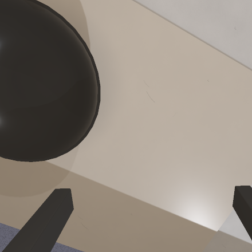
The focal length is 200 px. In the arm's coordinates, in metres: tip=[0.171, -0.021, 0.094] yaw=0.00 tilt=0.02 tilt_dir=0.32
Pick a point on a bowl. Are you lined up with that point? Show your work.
Bowl: pixel (29, 79)
Spot straight below the gripper: (150, 126)
Offset right in the picture ≈ -0.143 m
Offset up in the picture ≈ 0.062 m
Picture right, in the arm's axes = (cos(yaw), sin(yaw)) = (cos(0.00), sin(0.00)) = (1.000, 0.000)
Picture up, in the arm's axes = (-sin(yaw), cos(yaw)) = (0.000, 1.000)
Move = offset right × picture right + offset up × picture up = -0.143 × (1.000, 0.000) + 0.062 × (0.000, 1.000) = (-0.143, 0.062) m
New position = tip + move = (0.171, -0.021) + (-0.143, 0.062) = (0.028, 0.041) m
Length of the move = √((-0.143)² + 0.062²) = 0.156 m
Lined up (within 0.02 m)? 0.156 ≥ 0.02, so no
